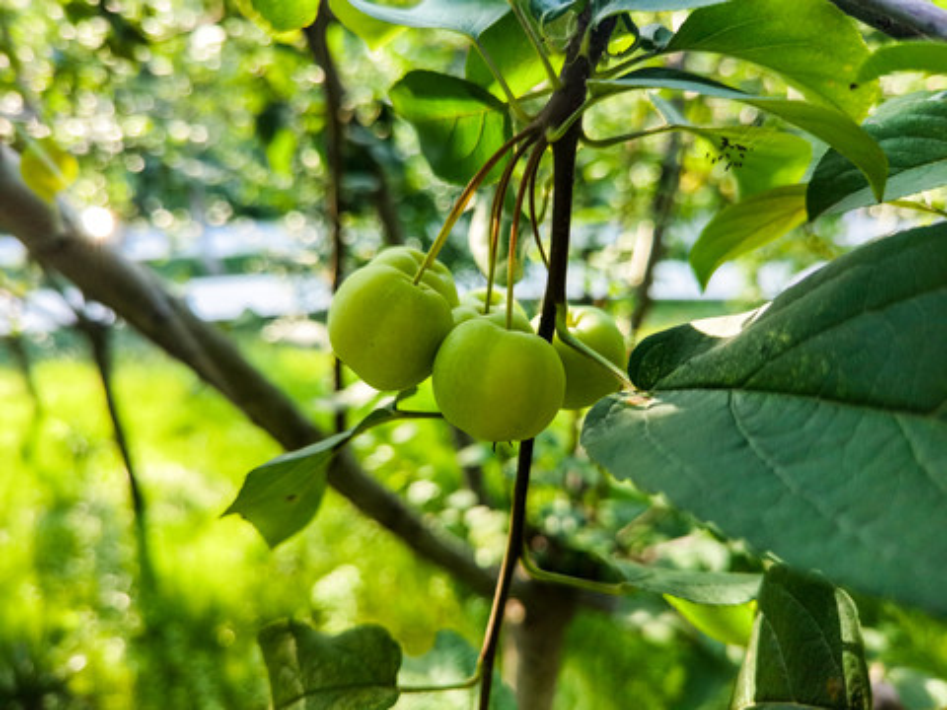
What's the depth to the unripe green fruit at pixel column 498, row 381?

The unripe green fruit at pixel column 498, row 381 sits 8.4 inches from the camera.

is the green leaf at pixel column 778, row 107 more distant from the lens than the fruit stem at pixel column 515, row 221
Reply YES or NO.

NO

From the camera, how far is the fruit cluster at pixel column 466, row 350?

Along the camera's viewing axis, the fruit cluster at pixel column 466, row 350 is 8.6 inches out.

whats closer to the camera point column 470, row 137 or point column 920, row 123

Weighing point column 470, row 137 against point column 920, row 123 for camera distance, the nearer is point column 920, row 123.

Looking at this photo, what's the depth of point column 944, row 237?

Looking through the camera, point column 944, row 237 is about 6.9 inches away.

